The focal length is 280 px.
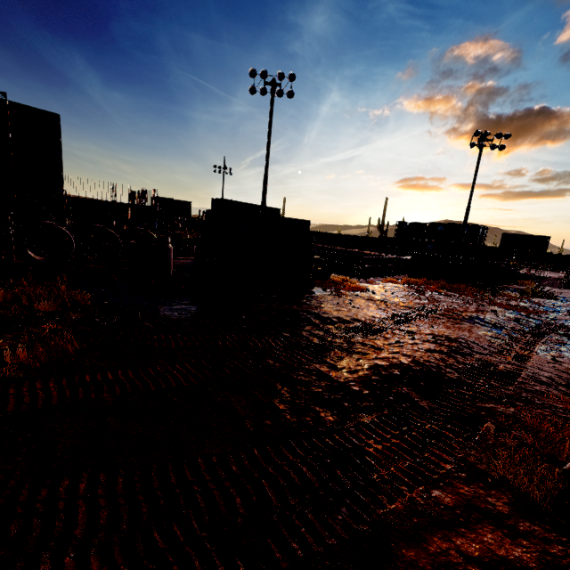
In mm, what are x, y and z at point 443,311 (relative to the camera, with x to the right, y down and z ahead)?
(5578, 922, 10000)

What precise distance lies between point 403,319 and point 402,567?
22.5 ft

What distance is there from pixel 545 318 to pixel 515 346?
6.06 m

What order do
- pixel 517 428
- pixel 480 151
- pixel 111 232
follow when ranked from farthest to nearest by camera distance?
pixel 480 151, pixel 111 232, pixel 517 428

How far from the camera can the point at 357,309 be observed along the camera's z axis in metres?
9.34

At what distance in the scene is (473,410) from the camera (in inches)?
171

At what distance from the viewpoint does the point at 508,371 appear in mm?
5445

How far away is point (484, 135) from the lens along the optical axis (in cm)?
2267

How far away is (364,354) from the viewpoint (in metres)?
5.92

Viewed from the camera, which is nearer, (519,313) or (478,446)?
(478,446)

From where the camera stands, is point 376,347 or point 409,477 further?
point 376,347

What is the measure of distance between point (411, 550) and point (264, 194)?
61.7 ft

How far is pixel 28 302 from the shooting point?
6910 mm

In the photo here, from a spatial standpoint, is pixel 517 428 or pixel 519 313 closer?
pixel 517 428

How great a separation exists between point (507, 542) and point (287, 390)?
2782mm

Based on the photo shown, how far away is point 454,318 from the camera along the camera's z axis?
952 centimetres

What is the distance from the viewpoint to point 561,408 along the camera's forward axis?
4469 millimetres

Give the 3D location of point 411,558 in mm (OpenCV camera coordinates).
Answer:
(1041, 2247, 2338)

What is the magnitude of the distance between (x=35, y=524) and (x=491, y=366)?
22.8ft

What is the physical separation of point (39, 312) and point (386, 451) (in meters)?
7.63

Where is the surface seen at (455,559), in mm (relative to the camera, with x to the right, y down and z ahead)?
(1408, 2269, 2354)

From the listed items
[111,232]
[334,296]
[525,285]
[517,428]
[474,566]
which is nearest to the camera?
[474,566]

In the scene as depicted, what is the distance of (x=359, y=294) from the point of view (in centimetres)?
1200
